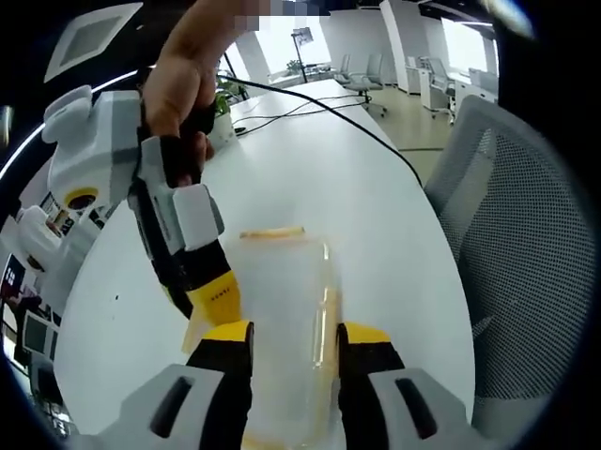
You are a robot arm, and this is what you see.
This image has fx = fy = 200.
* **depth of pixel (x=378, y=319) (mm):** 170
* **sensor-to-pixel (x=325, y=72) distance (mm):** 1888
* **pixel (x=225, y=293) camera range (mm):** 99
* **point-to-point distance pixel (x=325, y=72)–pixel (x=378, y=319) (mm):** 2723
* **deeper object, pixel (x=254, y=119) vs pixel (x=394, y=340):** pixel (x=254, y=119)
* **pixel (x=312, y=242) camera distance (mm):** 253
